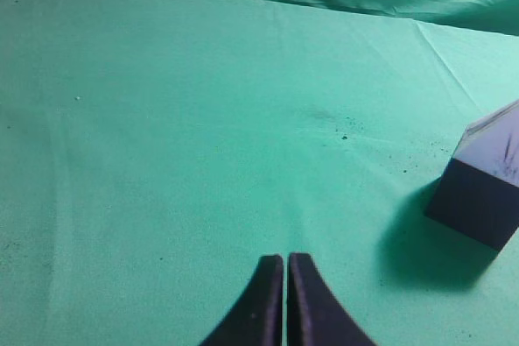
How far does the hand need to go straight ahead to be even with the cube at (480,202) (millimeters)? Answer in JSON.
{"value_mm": 189}
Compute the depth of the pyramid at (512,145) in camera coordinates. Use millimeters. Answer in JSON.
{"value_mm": 317}
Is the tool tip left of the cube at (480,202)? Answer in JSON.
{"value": true}
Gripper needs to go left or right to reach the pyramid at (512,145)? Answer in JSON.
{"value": "right"}
